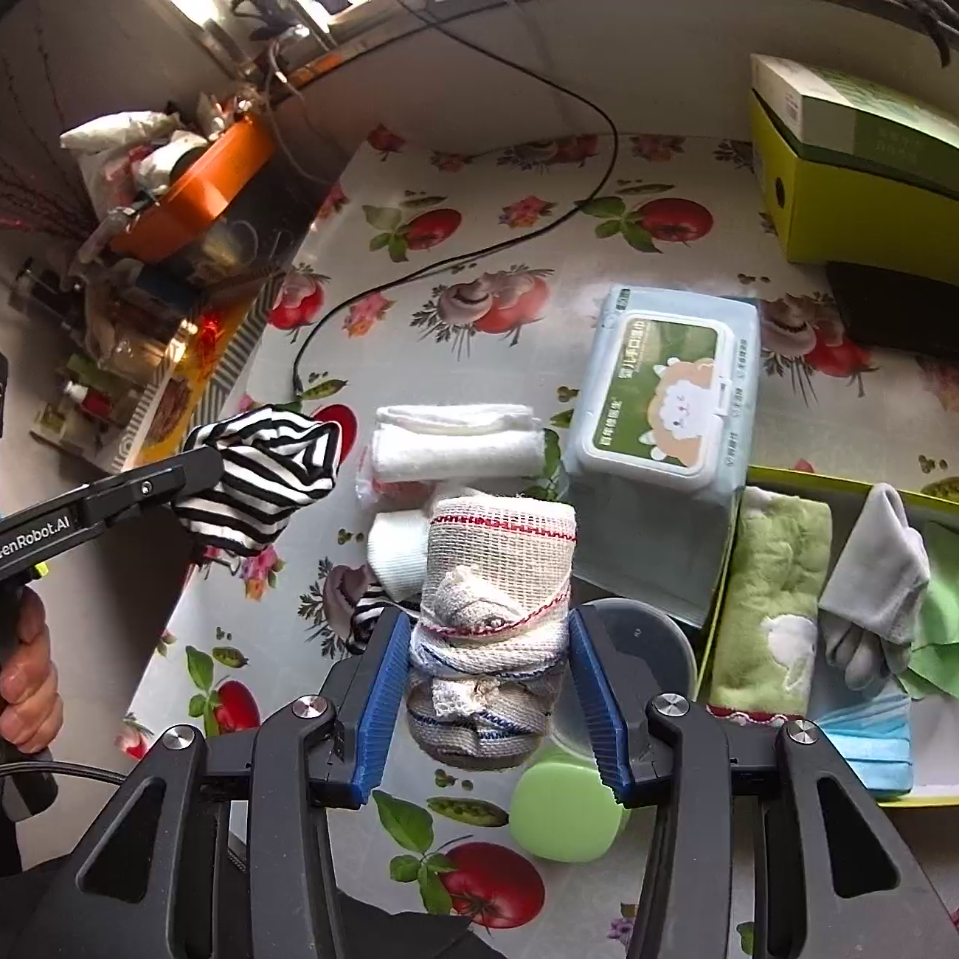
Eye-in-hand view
To be at the white towel located at (484,441), must the green lid located at (566,817) go farther from the camera or closer to it?
Answer:
farther
Down or up: in the picture, where is the white towel located at (484,441) compared with the green lid located at (566,817)?
Answer:
up
which direction does the green towel located at (766,634) have to move sideways to be centered in the pic?
Answer:
left
